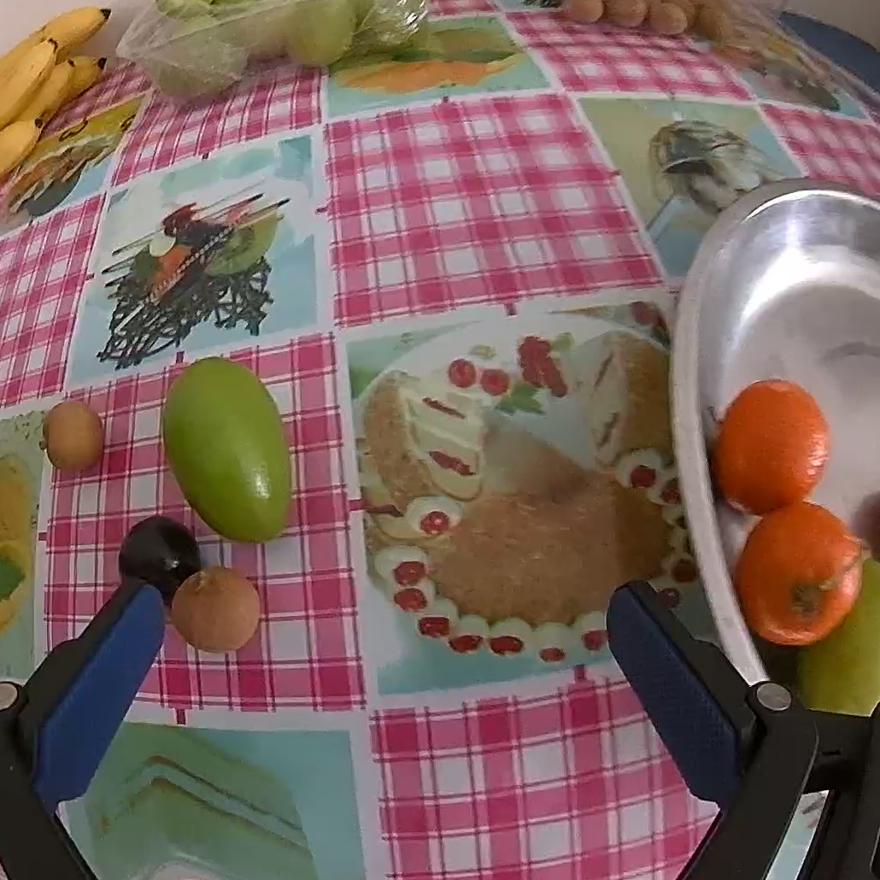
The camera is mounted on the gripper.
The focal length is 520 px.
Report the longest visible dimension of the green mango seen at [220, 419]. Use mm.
53
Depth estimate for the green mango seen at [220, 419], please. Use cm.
14
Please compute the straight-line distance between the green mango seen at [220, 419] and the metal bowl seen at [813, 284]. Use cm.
22
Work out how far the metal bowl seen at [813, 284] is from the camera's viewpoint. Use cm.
15
